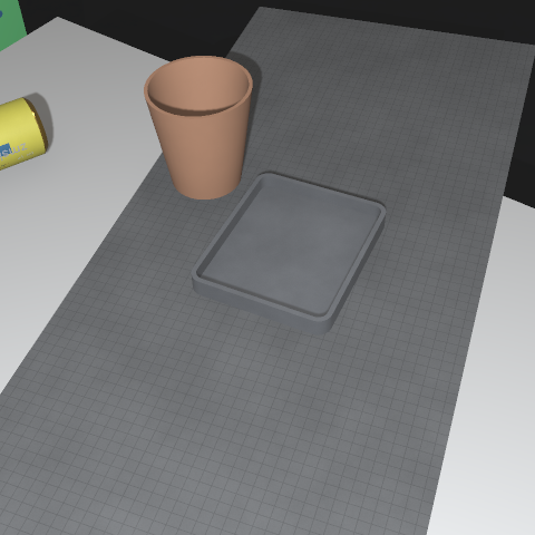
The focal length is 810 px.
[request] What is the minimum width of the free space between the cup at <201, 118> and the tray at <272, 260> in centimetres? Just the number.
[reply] 1.6
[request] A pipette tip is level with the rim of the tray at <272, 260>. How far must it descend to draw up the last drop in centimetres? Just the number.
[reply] 1.2
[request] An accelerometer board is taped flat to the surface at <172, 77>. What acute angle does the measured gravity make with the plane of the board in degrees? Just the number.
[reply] 8
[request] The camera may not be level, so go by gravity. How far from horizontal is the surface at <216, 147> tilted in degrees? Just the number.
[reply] 82
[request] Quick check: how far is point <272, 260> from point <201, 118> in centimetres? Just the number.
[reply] 12.1
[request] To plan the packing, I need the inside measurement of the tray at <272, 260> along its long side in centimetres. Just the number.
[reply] 12.6
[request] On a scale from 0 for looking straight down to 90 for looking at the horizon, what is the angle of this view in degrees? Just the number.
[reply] 43
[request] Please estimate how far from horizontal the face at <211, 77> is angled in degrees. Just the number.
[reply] 82
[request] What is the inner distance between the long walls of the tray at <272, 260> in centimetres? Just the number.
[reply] 10.5
